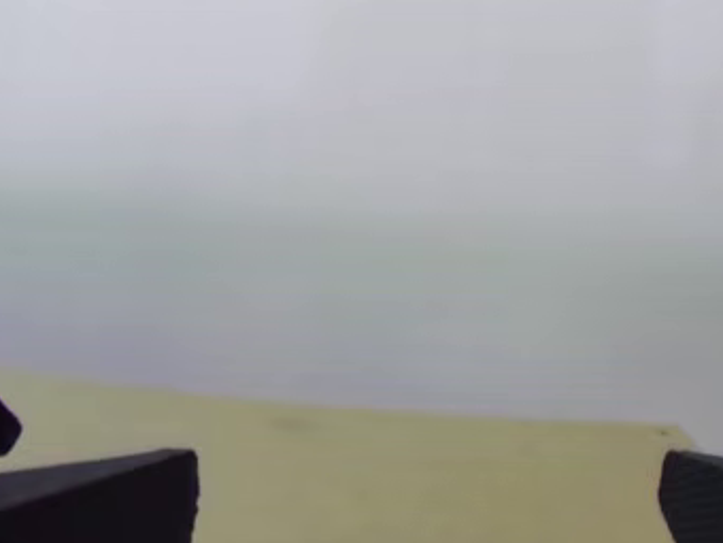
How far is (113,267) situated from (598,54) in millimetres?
466

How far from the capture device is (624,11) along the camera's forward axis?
0.581 m

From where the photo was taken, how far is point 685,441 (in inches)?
20.60

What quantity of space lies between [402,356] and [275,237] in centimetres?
15.3

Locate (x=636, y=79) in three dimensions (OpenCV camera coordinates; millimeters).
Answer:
(238, -170, 593)

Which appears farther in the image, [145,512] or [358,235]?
[358,235]

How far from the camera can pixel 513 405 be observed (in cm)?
65.2

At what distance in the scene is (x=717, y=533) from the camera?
8.2cm

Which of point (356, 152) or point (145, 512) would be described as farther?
point (356, 152)

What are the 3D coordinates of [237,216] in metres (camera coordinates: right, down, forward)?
(-0.107, -0.047, 0.623)

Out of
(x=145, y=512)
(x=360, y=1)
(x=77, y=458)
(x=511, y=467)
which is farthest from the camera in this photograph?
(x=360, y=1)

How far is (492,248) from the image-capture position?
2.049 ft

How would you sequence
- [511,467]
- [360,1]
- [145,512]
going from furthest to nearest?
[360,1]
[511,467]
[145,512]

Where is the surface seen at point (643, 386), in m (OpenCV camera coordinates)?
(0.264, 0.109, 0.648)

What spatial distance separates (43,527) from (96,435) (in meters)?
0.436

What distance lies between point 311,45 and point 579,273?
306 mm

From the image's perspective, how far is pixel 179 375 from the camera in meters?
0.650

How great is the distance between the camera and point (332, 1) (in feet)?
1.927

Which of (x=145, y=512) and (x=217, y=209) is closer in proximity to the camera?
(x=145, y=512)

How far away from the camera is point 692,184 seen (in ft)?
2.000

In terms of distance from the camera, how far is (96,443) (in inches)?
17.86

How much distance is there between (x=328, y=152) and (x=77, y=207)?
23.3 cm

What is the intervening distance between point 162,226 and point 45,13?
8.98 inches
